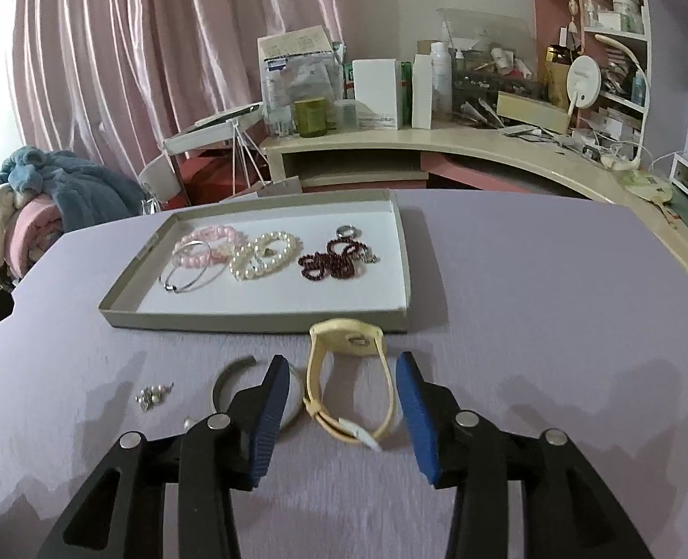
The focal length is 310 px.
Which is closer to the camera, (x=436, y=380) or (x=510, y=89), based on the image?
(x=436, y=380)

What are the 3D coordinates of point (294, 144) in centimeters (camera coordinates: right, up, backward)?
(-11.4, 31.3, -66.2)

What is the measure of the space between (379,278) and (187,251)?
0.232m

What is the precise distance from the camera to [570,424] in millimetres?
144

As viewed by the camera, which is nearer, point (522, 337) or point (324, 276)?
point (522, 337)

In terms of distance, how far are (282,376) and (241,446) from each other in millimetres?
39

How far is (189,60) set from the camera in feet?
2.558

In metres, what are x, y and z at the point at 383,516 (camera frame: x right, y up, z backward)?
(0.021, -0.126, -0.127)

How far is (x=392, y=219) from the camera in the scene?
337 mm

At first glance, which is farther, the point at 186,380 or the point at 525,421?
the point at 186,380

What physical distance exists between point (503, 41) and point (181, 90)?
44.23 inches

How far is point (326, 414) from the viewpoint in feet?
0.525

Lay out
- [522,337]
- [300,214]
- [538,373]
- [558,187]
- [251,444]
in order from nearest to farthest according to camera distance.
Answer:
[251,444]
[538,373]
[522,337]
[300,214]
[558,187]

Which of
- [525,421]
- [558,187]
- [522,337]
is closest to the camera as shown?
[525,421]

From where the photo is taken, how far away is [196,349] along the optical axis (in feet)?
0.746

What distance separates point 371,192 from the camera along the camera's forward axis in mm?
346

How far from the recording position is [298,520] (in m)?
0.129

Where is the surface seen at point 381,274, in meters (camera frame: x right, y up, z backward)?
(0.034, 0.005, -0.272)

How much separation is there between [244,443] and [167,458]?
0.92 inches

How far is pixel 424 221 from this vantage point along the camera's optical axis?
0.336 metres

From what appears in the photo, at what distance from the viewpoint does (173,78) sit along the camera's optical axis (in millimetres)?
780

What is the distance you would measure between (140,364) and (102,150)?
131.9 cm
